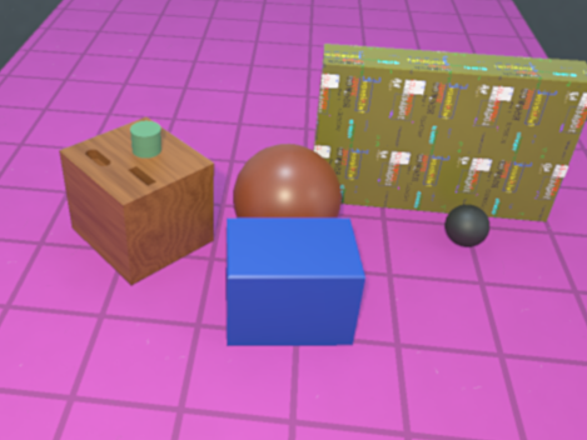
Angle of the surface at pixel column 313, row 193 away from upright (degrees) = 39
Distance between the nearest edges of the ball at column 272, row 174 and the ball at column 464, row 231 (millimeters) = 70
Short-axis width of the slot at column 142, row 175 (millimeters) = 6
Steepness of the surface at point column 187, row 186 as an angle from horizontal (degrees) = 90
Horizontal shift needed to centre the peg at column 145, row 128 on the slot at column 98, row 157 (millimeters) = 29
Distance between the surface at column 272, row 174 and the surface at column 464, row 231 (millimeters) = 129
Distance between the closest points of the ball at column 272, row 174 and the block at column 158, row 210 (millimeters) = 12
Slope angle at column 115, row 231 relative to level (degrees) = 90
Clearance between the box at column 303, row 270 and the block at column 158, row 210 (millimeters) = 35
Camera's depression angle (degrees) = 39
